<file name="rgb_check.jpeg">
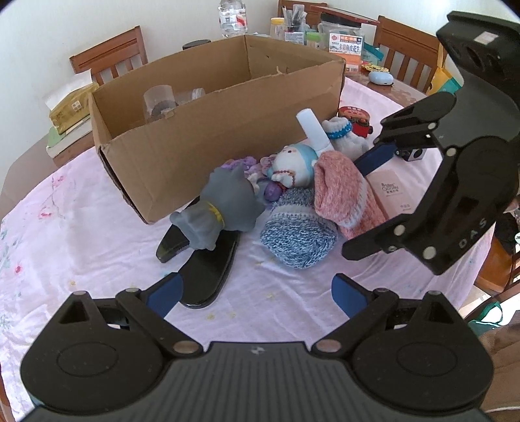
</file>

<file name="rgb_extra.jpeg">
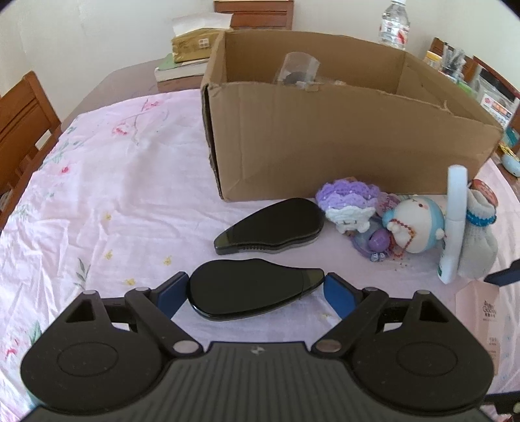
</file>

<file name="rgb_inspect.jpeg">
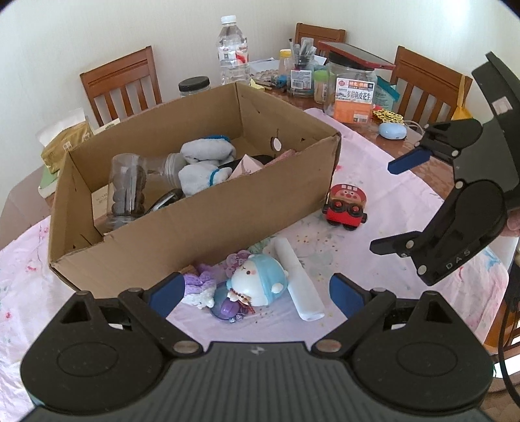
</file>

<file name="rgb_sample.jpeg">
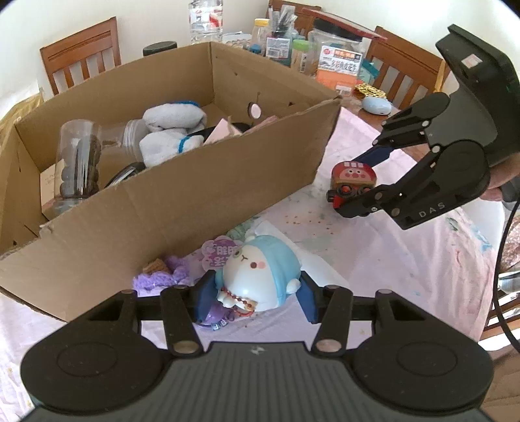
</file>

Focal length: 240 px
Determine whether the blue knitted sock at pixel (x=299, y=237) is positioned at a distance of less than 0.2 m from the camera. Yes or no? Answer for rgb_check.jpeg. Yes.
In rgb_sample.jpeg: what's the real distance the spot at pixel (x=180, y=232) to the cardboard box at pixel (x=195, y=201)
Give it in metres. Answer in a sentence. They're about 0.030 m apart.
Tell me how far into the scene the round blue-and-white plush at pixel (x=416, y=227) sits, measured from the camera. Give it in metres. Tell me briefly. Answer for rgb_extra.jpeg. Close to 0.148 m.
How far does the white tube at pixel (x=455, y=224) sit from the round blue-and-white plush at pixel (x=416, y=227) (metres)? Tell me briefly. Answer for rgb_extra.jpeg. Estimated: 0.035 m.
